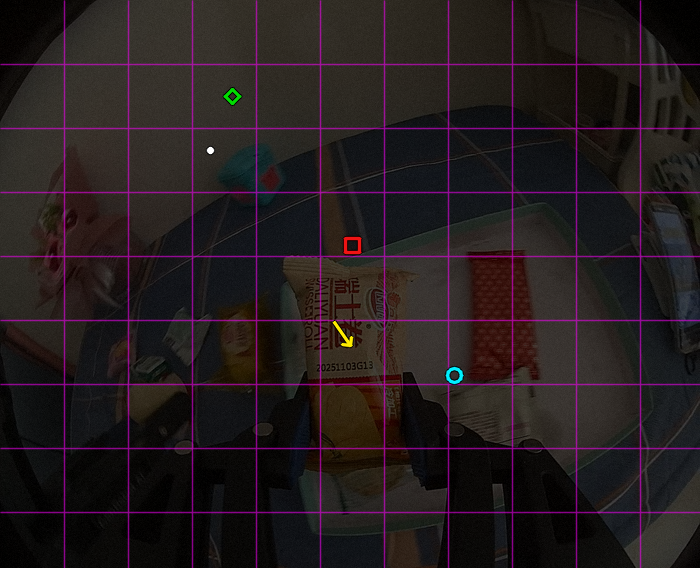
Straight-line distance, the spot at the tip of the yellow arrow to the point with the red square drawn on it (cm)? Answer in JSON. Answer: {"answer_cm": 21.8}
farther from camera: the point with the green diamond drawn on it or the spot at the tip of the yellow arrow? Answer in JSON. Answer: {"answer": "point with the green diamond drawn on it"}
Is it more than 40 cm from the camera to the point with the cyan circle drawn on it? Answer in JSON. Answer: {"answer": false}
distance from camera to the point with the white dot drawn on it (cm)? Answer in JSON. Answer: {"answer_cm": 39.8}
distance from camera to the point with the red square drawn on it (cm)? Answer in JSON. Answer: {"answer_cm": 30.1}
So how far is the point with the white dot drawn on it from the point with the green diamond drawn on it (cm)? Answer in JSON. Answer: {"answer_cm": 12.0}
